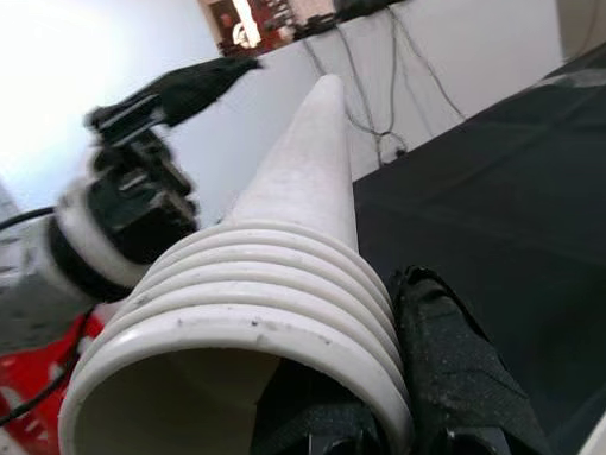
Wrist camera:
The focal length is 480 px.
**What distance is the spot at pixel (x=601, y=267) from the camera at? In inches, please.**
12.0 in

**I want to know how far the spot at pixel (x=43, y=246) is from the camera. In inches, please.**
9.3 in

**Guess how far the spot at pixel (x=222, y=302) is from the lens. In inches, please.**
2.4 in

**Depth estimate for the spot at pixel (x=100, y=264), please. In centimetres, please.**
22.2 cm

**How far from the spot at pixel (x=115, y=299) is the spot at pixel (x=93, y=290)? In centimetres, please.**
1.3 cm

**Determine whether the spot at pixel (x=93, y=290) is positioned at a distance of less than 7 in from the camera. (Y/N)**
N

